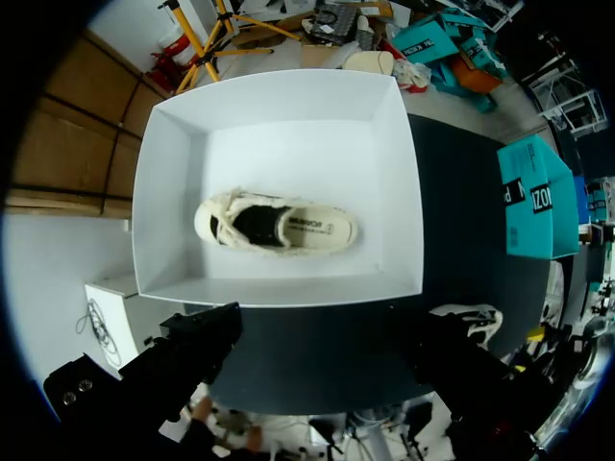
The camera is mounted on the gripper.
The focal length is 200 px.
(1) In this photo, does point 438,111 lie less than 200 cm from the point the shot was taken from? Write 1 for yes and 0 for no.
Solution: 1
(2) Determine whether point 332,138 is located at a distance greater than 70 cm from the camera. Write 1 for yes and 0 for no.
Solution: 0
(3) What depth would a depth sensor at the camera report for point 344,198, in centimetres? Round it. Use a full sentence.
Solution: The distance from the camera to point 344,198 is 34 cm.
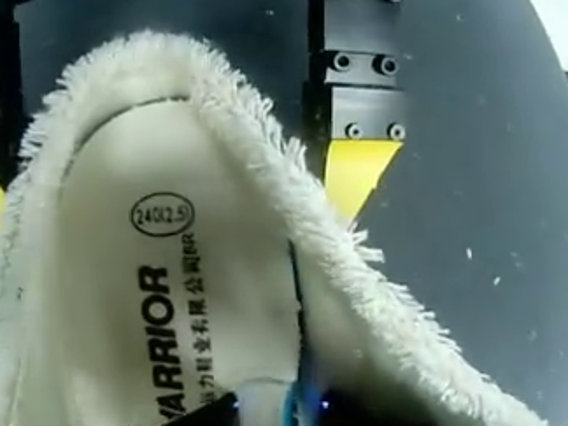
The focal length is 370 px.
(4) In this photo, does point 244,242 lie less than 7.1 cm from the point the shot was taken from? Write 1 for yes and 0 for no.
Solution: 0
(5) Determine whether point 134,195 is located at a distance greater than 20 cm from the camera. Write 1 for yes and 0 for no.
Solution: 0
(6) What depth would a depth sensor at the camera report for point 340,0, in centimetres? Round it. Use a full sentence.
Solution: The distance from the camera to point 340,0 is 8 cm.
